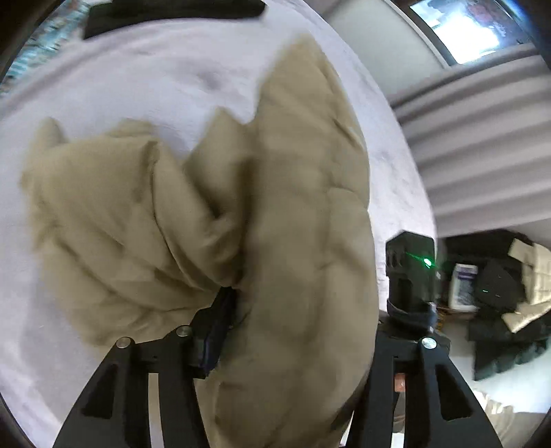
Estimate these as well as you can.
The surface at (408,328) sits 14.3 cm from the camera.
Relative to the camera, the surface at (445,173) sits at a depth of 81.1 cm.
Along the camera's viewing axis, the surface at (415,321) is 14.4 cm out.
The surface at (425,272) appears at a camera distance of 15.8 cm.
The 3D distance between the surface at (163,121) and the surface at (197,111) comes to 5.8 cm.
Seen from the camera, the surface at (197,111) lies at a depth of 27.7 cm.
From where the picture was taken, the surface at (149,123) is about 23.8 cm away.
